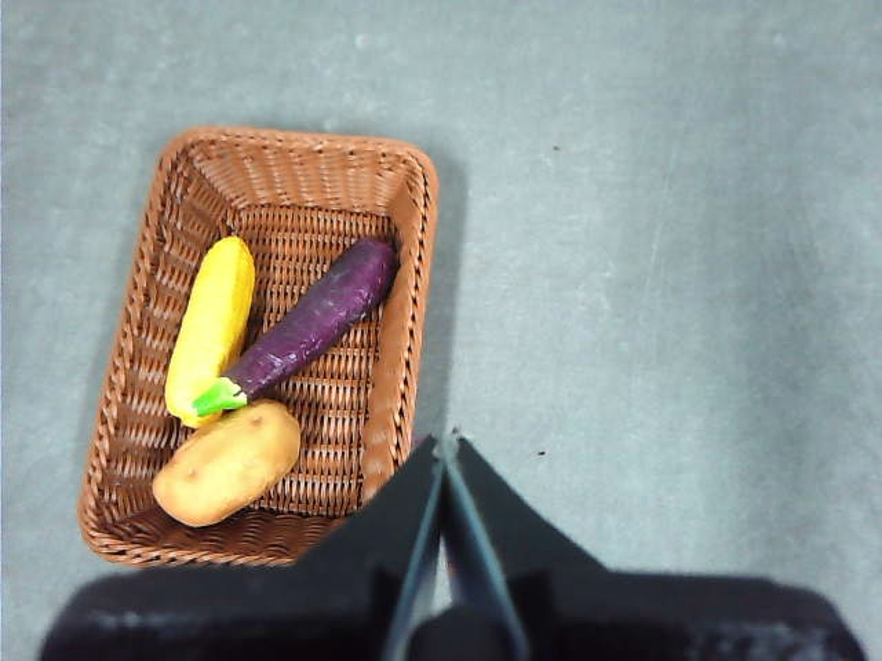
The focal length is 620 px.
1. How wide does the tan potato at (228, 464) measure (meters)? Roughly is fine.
About 0.06 m.
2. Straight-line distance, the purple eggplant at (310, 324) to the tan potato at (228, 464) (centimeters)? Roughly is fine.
About 10 cm.
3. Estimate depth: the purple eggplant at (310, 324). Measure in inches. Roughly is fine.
About 16 in.
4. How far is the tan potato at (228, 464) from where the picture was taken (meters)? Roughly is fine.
About 0.37 m.
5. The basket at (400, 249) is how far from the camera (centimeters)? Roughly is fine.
About 45 cm.
